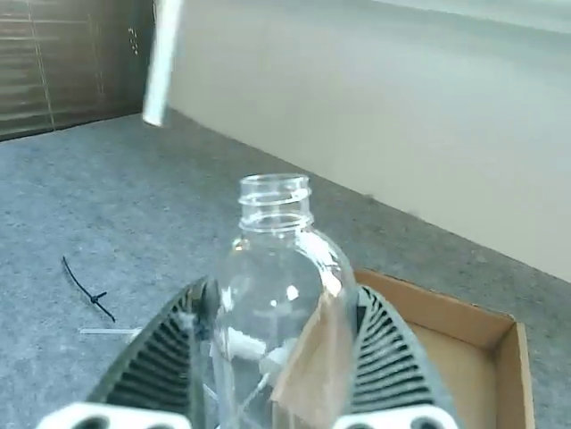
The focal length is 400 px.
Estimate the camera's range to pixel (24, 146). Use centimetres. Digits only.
58.0
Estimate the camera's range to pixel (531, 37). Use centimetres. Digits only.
39.2
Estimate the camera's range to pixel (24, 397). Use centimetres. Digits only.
27.1
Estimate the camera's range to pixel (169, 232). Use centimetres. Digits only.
44.3
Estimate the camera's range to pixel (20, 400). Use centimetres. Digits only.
26.8
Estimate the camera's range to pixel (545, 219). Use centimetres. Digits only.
43.7
